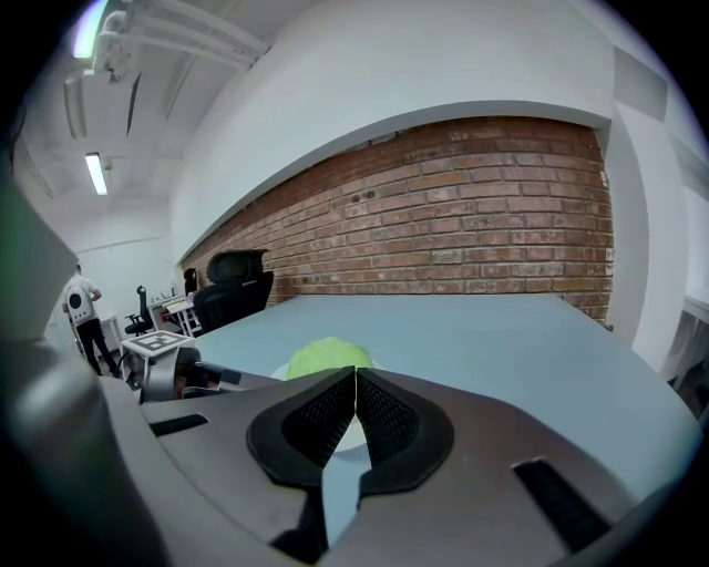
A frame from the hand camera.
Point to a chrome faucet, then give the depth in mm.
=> No chrome faucet in this image
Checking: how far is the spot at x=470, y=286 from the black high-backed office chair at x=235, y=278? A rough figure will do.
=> 992 millimetres
